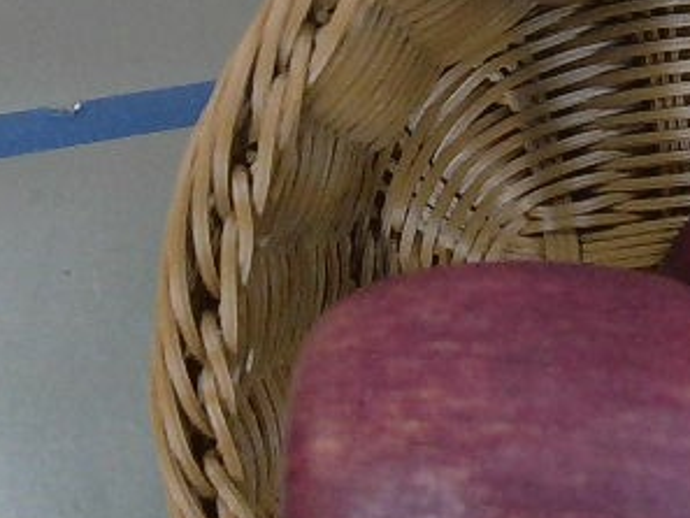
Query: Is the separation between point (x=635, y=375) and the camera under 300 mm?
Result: Yes.
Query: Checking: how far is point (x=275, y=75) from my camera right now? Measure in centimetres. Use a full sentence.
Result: The camera sees point (x=275, y=75) at a depth of 19.4 cm.
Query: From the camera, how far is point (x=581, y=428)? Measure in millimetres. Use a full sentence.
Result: The camera sees point (x=581, y=428) at a depth of 127 mm.
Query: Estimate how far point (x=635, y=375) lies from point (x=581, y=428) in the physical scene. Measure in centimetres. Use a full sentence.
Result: Going straight from point (x=581, y=428) to point (x=635, y=375) covers 1.1 cm.
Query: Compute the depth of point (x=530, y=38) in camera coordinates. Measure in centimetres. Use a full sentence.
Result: From where the picture was taken, point (x=530, y=38) is about 24.8 cm away.
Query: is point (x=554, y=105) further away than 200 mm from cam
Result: Yes.
